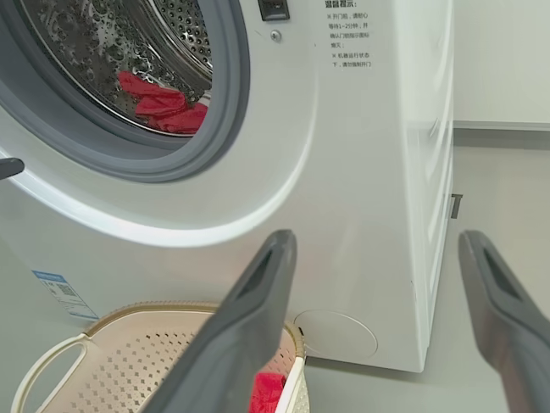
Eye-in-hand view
In the real scene, the basket near (107,401) and point (434,372) are separated by 41.0 cm, point to point.
The camera is separated from the white washing machine near (361,154) by 33.7 cm.
Of point (458,393) and point (267,69), the camera is closer to point (267,69).
Looking at point (443,232) and point (434,372), what sits nearer the lens is point (434,372).
